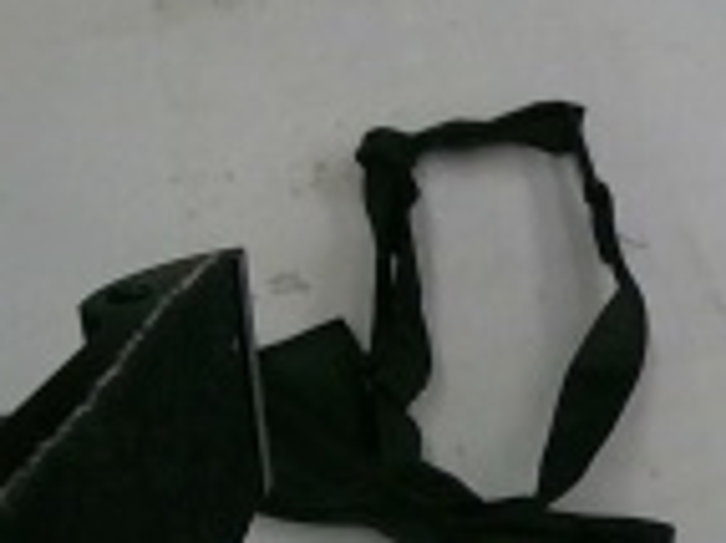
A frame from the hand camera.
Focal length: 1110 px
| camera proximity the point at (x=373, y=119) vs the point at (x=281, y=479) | The point at (x=281, y=479) |
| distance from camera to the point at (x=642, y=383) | 24.2 cm |
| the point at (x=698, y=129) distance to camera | 28.5 cm |
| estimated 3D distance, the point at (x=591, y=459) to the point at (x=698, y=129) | 11.5 cm |
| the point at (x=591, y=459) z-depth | 21.0 cm |
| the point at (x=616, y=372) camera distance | 22.7 cm |
